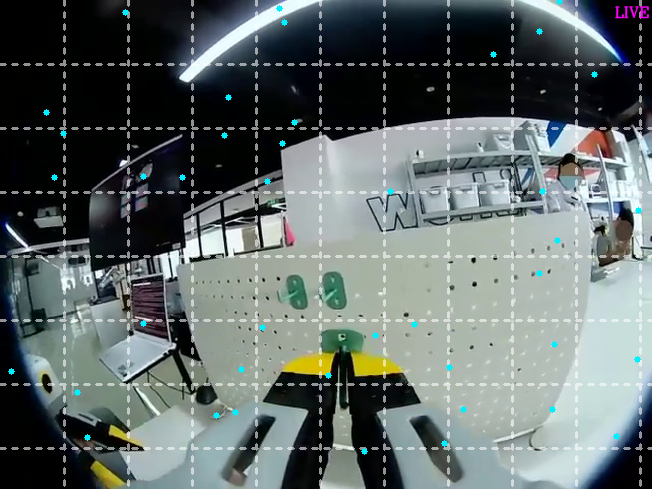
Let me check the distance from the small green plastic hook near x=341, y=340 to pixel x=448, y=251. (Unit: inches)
about 5.8 inches

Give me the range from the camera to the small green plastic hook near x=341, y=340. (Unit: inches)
about 4.5 inches

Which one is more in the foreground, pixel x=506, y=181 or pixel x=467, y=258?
pixel x=467, y=258

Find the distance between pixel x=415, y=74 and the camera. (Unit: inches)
about 62.6 inches

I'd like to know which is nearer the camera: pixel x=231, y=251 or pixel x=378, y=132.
pixel x=378, y=132

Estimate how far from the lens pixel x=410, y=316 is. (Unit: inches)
about 8.6 inches

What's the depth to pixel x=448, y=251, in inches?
about 7.8 inches

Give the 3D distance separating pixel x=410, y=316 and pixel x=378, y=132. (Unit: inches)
about 115.5 inches

